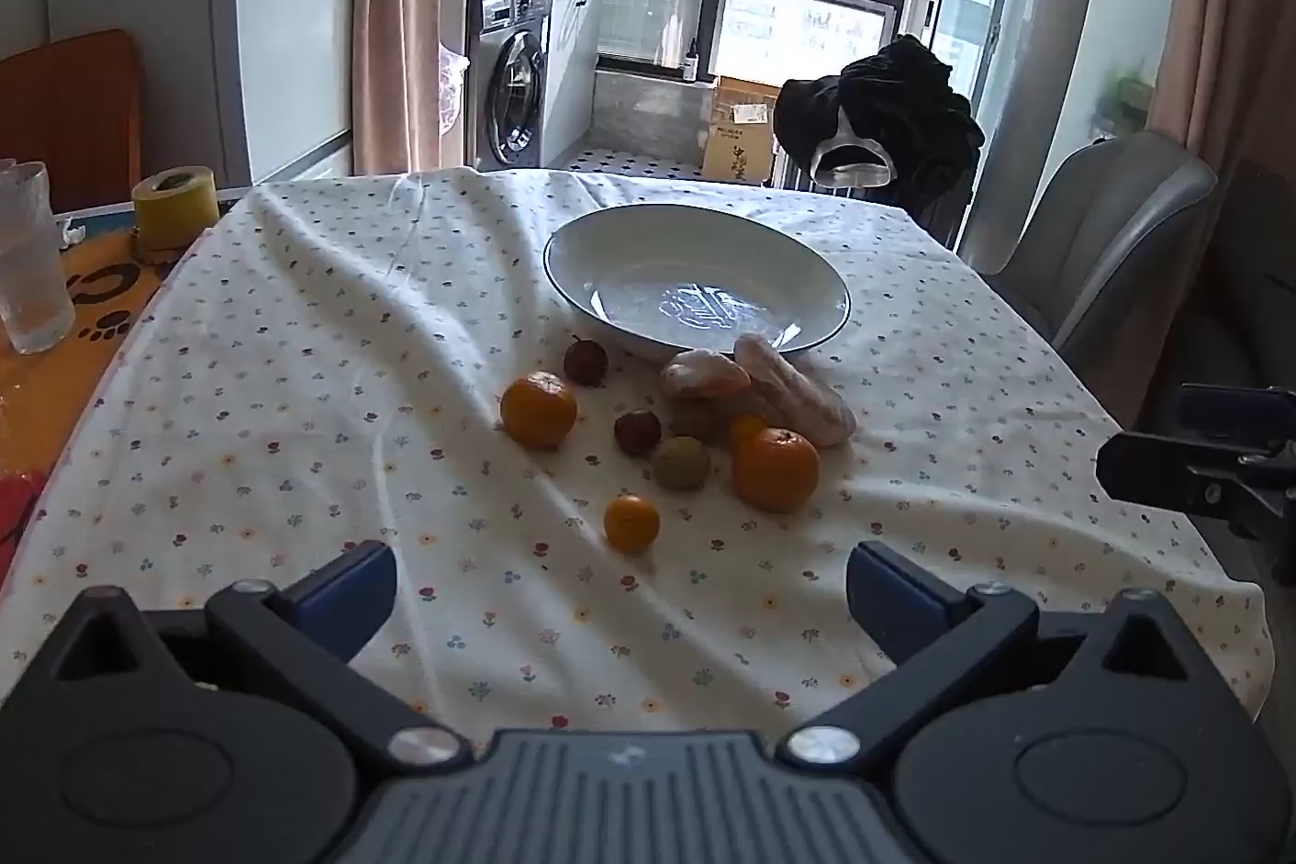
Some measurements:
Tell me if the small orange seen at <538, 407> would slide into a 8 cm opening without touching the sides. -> yes
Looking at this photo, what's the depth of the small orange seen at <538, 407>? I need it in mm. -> 337 mm
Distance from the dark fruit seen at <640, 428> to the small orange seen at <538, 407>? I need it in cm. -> 5.4 cm
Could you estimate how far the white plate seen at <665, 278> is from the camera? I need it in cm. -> 50.0 cm
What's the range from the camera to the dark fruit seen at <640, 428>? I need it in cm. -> 35.1 cm
